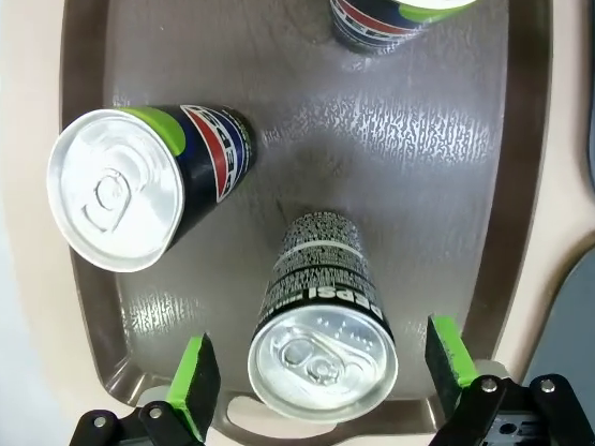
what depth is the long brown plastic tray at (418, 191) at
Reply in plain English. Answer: I'd say 8.8 inches.
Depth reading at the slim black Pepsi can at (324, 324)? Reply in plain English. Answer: Close to 4.6 inches.
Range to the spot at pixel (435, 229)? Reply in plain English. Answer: About 9.1 inches.
